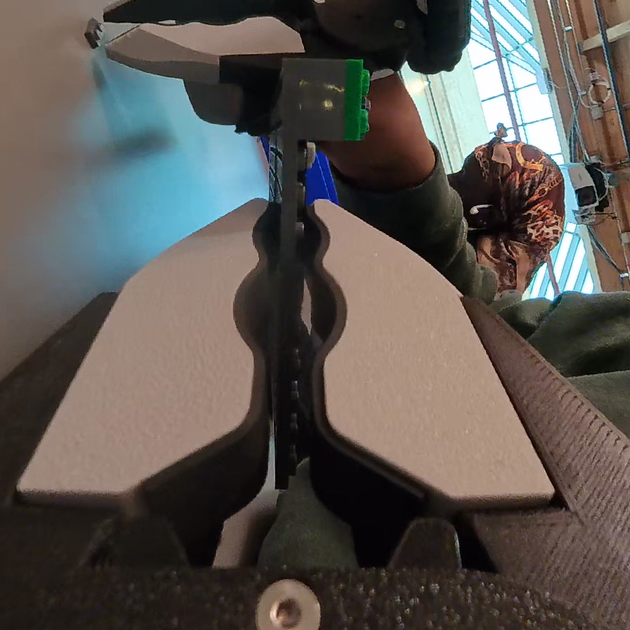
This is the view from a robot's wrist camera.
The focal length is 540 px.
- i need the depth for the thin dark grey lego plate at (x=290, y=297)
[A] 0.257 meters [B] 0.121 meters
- [B]
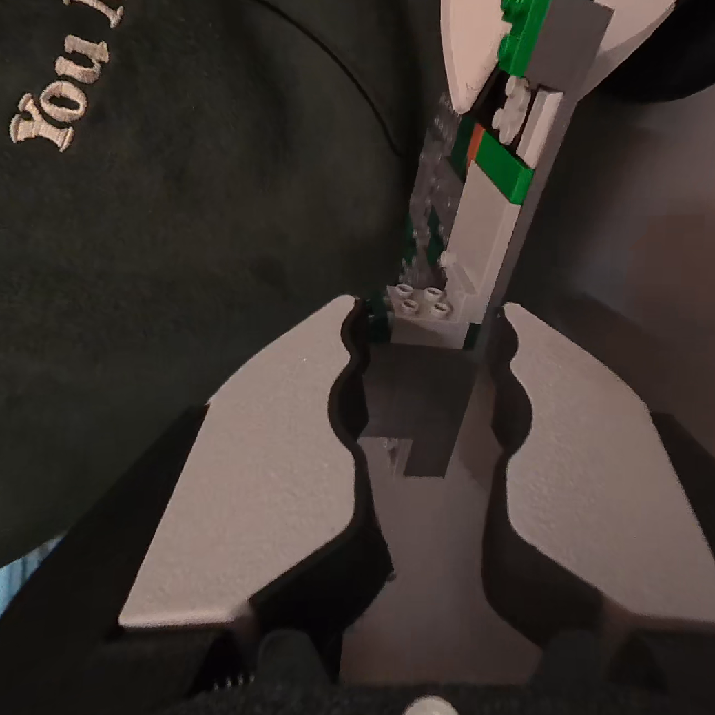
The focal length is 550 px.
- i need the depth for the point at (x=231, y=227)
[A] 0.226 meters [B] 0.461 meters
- [A]
